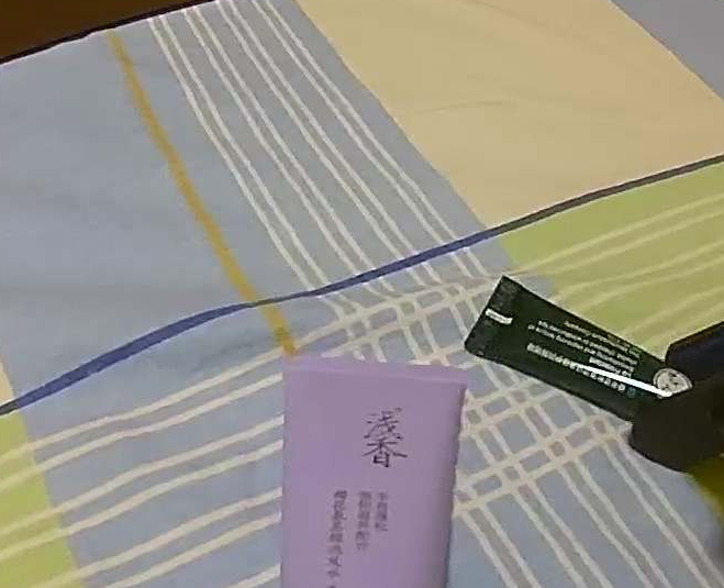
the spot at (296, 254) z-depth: 232 mm.
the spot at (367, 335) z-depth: 214 mm.
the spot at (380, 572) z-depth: 138 mm.
